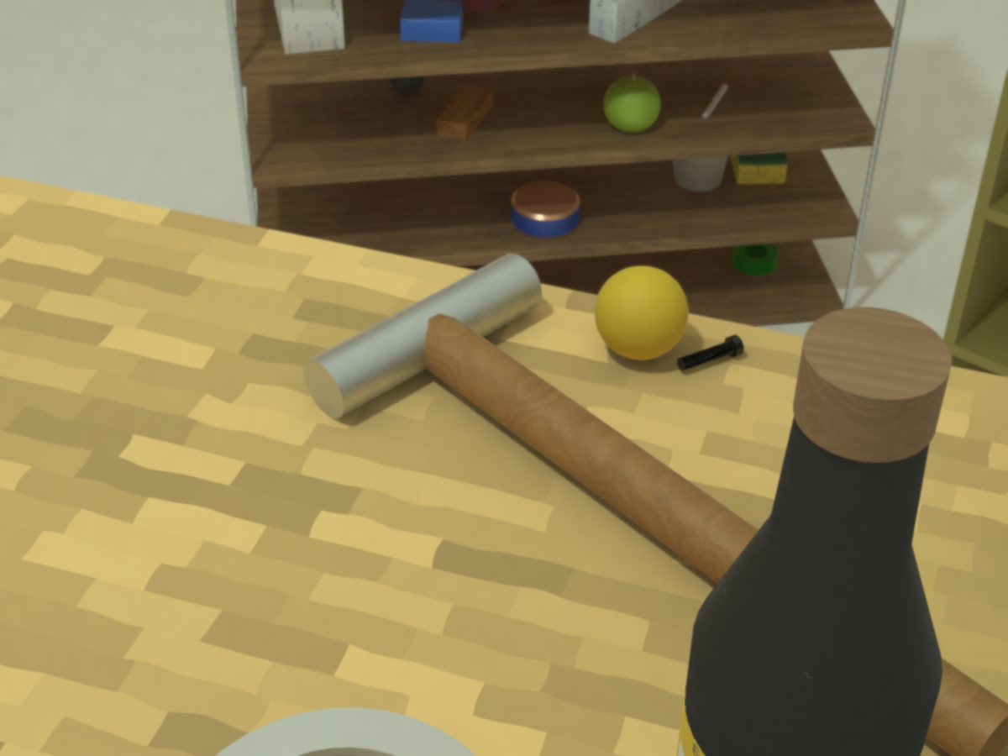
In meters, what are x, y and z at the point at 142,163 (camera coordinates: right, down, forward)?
(-0.538, -0.319, 2.384)

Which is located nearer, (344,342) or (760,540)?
(760,540)

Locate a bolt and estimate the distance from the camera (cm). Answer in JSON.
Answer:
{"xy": [712, 353], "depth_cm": 68.2}

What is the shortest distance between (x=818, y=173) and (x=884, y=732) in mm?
1799

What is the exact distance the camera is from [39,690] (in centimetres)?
55.0

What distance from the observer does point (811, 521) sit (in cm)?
34.3

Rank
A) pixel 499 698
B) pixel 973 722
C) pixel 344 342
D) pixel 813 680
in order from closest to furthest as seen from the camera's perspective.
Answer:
pixel 813 680
pixel 973 722
pixel 499 698
pixel 344 342

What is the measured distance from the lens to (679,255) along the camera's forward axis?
2.185 m

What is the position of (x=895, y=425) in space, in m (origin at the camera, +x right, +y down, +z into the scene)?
(0.078, 0.010, 0.321)

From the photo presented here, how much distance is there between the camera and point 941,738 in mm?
521

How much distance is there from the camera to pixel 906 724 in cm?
36.9

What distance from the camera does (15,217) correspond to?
2.514 ft

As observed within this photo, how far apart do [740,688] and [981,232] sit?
1383mm

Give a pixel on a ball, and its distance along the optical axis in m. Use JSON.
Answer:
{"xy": [641, 312], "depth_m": 0.661}

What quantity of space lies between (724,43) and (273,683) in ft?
4.573

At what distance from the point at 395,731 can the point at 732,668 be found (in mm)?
168

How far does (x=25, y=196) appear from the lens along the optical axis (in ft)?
2.561

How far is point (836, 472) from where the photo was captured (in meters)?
0.333
